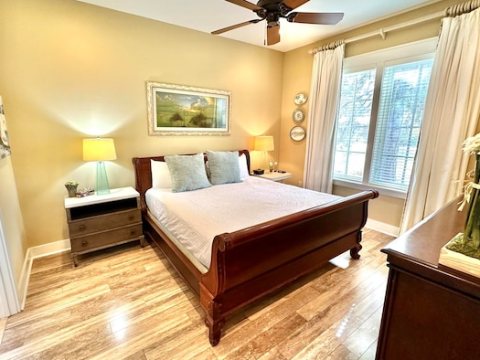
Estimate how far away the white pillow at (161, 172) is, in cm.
305.9
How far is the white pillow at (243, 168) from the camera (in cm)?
374.6
